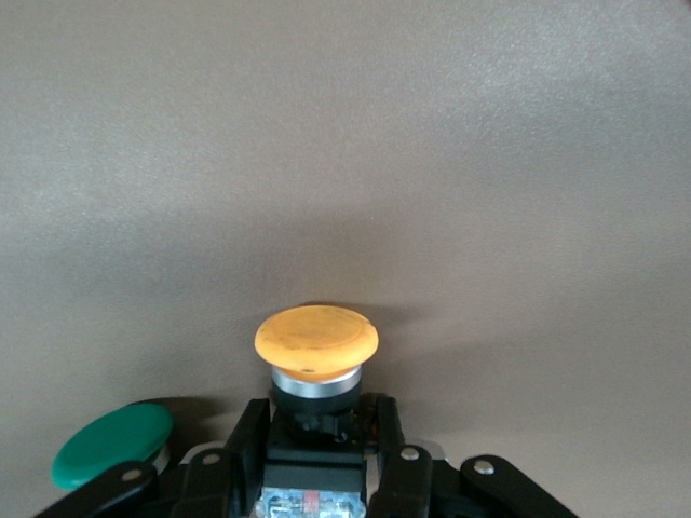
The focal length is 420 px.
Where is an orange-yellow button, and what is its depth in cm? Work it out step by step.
Pixel: (313, 342)
Opposite edges: (255, 343), (377, 343)
Size in pixels = 377 - 255 = 122 px
Actual size: about 3.8 cm
Distance = focal length * actual size / size in pixels = 420 * 3.8 / 122 = 13.1 cm
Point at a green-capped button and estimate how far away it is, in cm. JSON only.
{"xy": [133, 432], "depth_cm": 14.7}
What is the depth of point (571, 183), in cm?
13.6
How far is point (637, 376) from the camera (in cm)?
15.0
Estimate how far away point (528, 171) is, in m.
0.136
